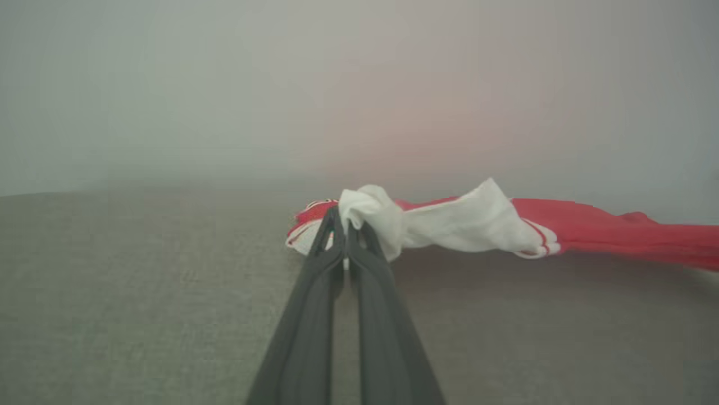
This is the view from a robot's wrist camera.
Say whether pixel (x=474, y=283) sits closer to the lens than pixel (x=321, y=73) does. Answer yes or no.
Yes.
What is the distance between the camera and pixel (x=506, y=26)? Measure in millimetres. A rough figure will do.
323
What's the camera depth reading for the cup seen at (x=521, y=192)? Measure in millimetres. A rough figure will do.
Cup not found.
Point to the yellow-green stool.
Not in frame.
